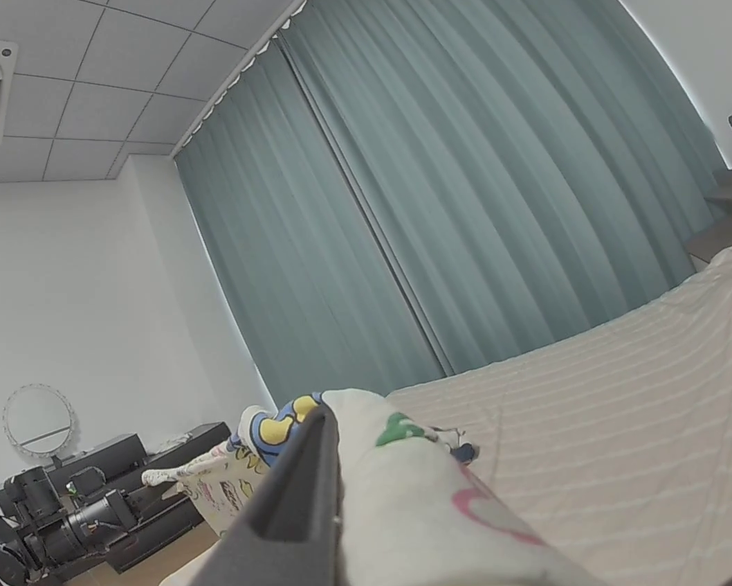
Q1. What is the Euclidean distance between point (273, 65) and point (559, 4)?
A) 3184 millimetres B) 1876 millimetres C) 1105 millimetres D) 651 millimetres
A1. B)

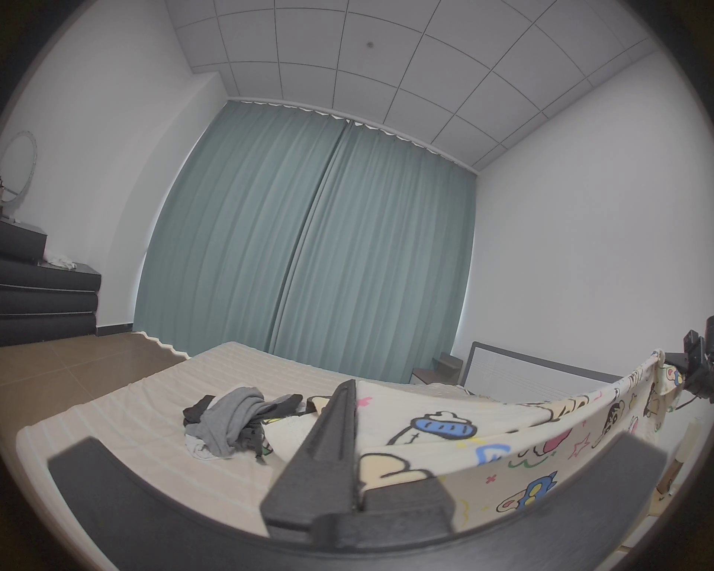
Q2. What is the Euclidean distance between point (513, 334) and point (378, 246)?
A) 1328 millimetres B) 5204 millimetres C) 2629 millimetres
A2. A)

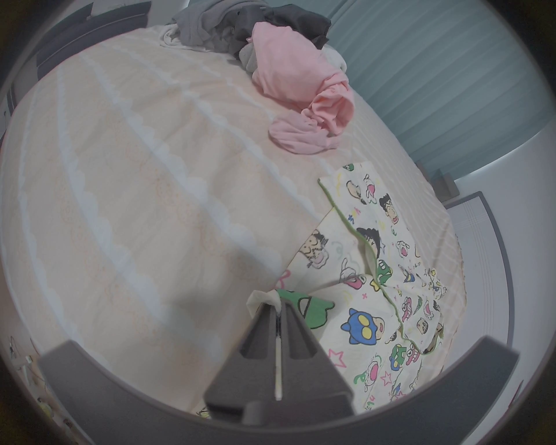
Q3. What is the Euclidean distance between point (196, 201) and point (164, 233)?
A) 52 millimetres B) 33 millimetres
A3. B)

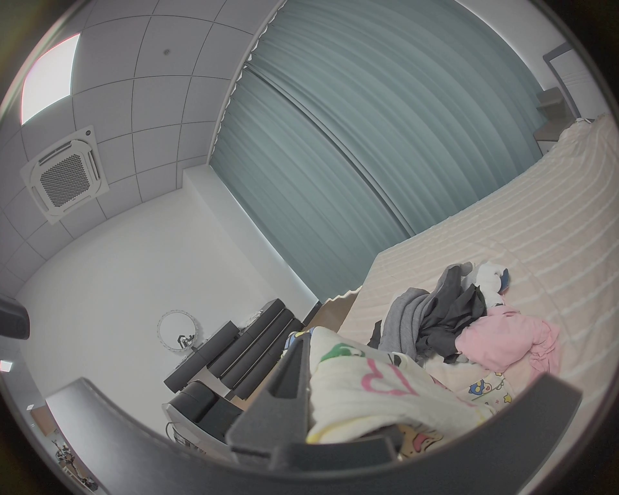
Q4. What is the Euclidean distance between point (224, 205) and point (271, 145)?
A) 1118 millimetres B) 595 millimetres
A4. A)

